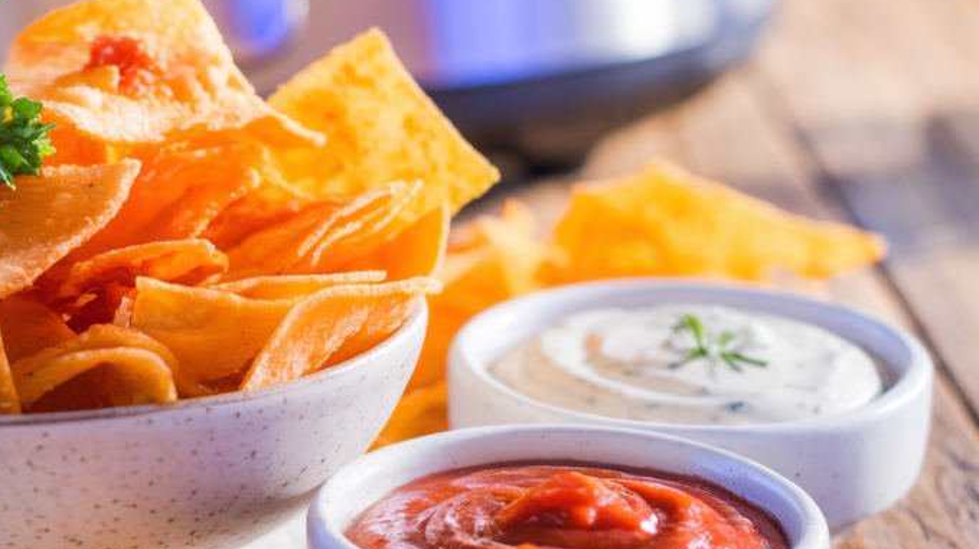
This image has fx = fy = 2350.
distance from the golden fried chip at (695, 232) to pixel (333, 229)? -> Approx. 158 millimeters.
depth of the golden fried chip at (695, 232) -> Approx. 550 millimeters.
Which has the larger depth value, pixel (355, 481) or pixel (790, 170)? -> Pixel (790, 170).
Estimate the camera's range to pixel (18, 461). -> Approx. 385 millimeters.
